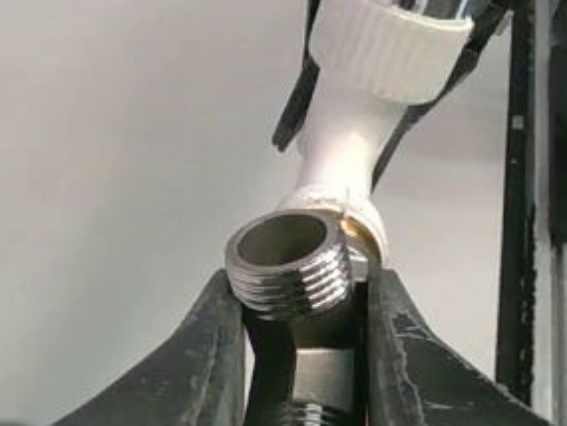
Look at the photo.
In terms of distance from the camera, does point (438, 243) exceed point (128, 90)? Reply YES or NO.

NO

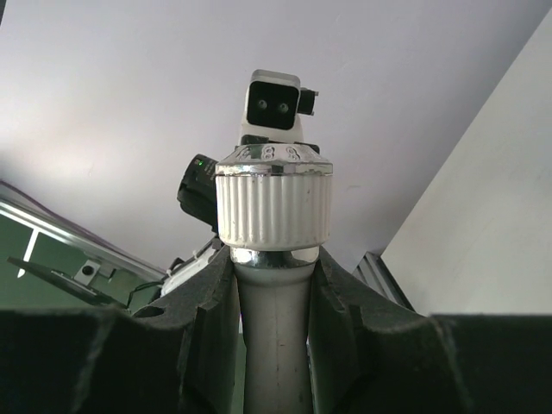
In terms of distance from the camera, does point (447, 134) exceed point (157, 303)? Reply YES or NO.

YES

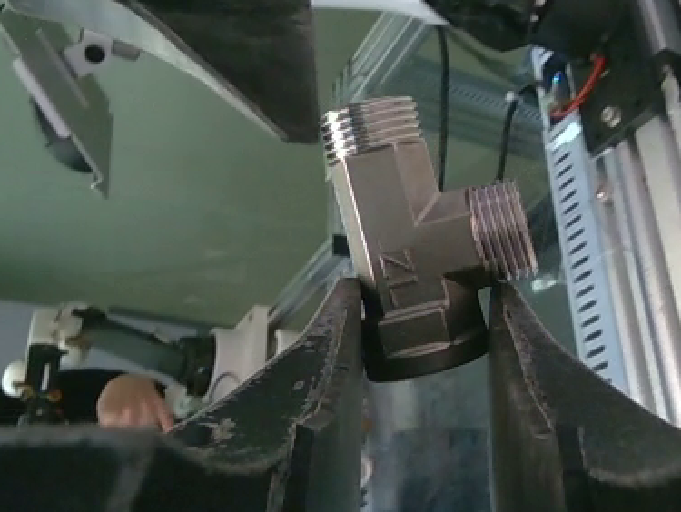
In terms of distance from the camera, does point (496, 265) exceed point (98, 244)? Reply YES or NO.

NO

